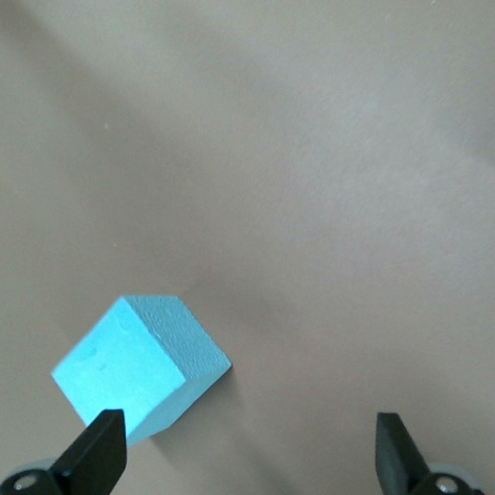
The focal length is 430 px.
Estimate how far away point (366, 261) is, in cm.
25.5
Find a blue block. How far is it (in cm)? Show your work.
Position in the image: (146, 361)
Edge pixels: (84, 421), (193, 315)
Size in pixels = √((193 - 84)² + (421 - 315)²) = 152 px
Real size ≈ 8.6 cm
Depth = focal length · real size / size in pixels = 430 · 8.6 / 152 = 24.3 cm
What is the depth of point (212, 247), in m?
0.282
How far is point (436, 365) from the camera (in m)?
0.240
